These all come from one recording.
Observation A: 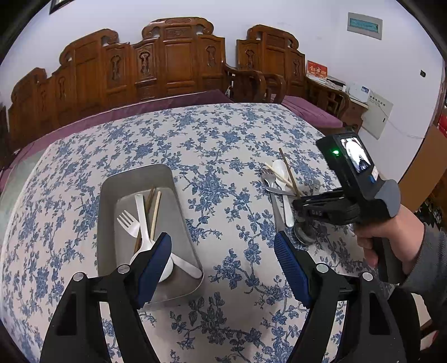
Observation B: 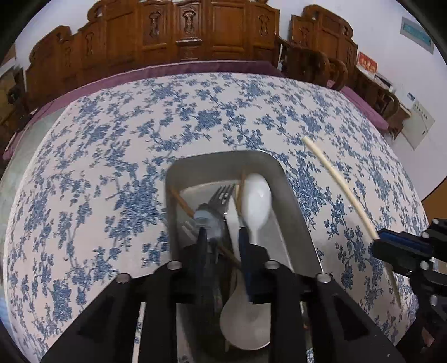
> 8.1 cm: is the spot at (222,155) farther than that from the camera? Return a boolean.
true
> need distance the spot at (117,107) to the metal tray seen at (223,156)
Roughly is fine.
roughly 33 cm
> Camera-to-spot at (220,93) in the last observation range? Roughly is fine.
Looks like 36 cm.
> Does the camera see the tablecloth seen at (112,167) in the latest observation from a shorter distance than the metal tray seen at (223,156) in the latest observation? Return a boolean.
false
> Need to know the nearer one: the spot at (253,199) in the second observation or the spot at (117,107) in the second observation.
It looks like the spot at (253,199) in the second observation is nearer.
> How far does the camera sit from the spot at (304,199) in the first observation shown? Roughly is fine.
Roughly 27 cm.
